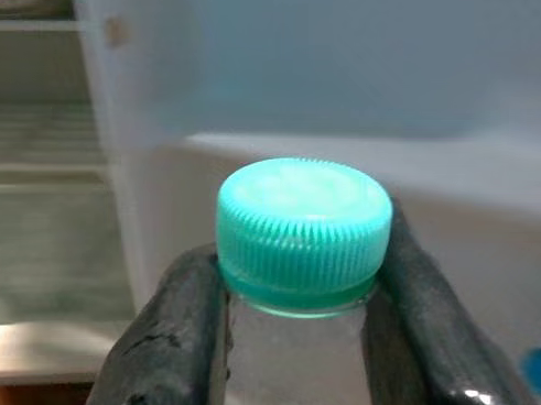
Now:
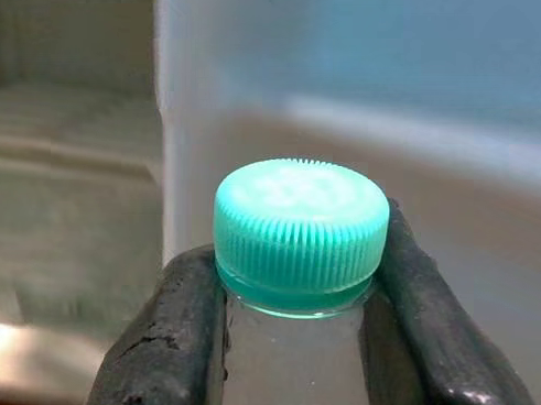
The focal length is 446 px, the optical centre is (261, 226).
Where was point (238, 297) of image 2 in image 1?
moved
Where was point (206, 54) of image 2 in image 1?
[152, 136]
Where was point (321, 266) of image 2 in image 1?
moved
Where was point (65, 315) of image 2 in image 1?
[49, 309]
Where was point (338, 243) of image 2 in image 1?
moved
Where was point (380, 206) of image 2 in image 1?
on the gripper
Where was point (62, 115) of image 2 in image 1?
[15, 138]
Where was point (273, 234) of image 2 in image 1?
moved
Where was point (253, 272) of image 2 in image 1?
moved
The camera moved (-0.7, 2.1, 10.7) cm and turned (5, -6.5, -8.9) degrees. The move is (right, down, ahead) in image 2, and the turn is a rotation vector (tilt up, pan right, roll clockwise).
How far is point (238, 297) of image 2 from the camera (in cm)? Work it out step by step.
In image 1: it moved, so can't triangulate
Depth by eye ~ 7.7 cm
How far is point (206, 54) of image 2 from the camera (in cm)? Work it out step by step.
In image 1: (152, 136)
Lens distortion: small
Corrected for the turn = (152, 136) rotated by (-5, 6.5, 8.9) degrees = (217, 166)
Parallax in y = 166 - 54 = 112 px
Pixels from centre = 166 - 226 = -60 px
Depth = (focal length * move down - pixels from centre * move ahead) / parallax = (446 * 2.1 - (-60) * 10.7) / 112 = (936.6 - (-642)) / 112 = 1578.6 / 112 = 14.1 cm
